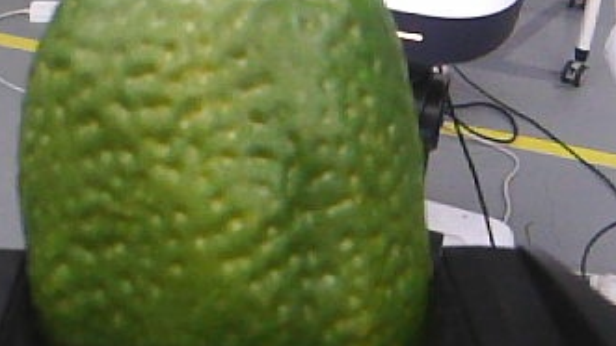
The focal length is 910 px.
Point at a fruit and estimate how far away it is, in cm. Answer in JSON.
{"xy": [222, 175], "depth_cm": 10.2}
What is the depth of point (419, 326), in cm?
11.5
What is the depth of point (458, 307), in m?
0.103
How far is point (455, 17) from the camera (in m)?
0.970
